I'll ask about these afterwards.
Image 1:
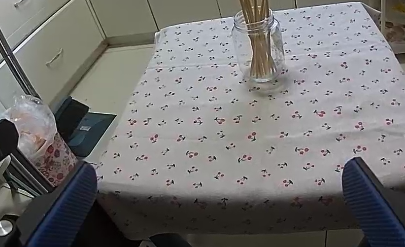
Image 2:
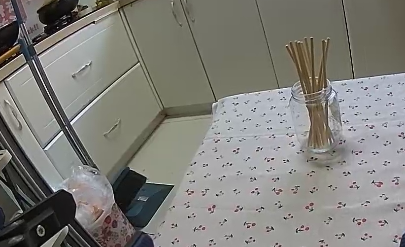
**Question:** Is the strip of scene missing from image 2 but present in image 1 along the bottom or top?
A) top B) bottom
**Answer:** B) bottom

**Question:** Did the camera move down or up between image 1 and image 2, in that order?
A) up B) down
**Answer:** A) up

